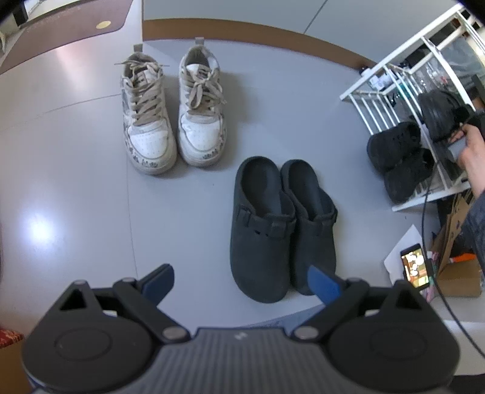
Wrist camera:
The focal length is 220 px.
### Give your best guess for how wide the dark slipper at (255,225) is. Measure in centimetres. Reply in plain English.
11.3 cm

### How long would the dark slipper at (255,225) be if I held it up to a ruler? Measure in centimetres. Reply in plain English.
Best guess, 29.1 cm.

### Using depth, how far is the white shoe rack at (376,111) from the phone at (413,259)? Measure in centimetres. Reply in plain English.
Looks like 55.1 cm.

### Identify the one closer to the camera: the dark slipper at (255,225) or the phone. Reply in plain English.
Looks like the dark slipper.

